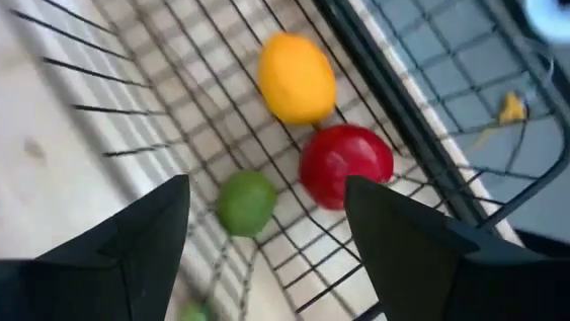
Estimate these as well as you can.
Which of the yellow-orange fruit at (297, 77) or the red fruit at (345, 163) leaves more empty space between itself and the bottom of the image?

the yellow-orange fruit

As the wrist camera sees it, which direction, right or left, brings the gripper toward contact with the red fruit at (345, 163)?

right

